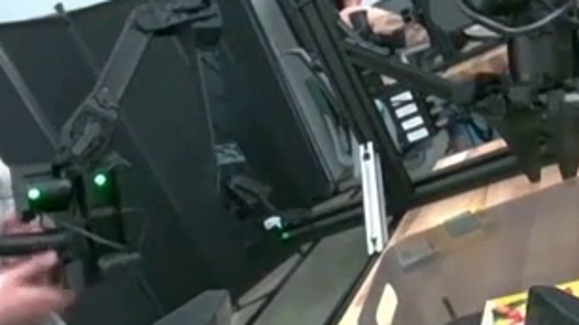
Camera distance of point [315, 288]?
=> 26.7 in
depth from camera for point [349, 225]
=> 32.2 in
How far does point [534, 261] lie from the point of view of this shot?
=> 17.1 in
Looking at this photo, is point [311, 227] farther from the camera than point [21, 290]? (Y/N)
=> Y
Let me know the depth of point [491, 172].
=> 29.3 in
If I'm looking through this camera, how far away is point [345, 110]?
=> 28.9 in
